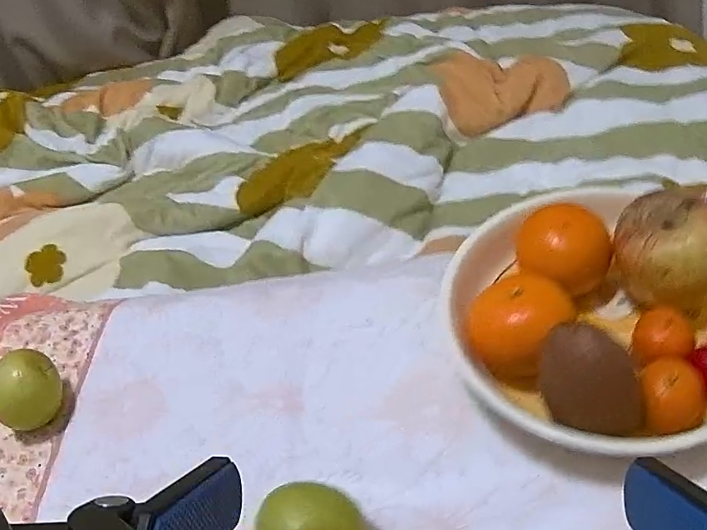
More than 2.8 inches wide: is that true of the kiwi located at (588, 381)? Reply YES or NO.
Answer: NO
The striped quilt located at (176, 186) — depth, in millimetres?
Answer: 861 millimetres
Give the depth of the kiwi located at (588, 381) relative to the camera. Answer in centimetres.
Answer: 27.1 centimetres
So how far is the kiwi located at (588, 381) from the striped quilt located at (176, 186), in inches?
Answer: 30.4 inches
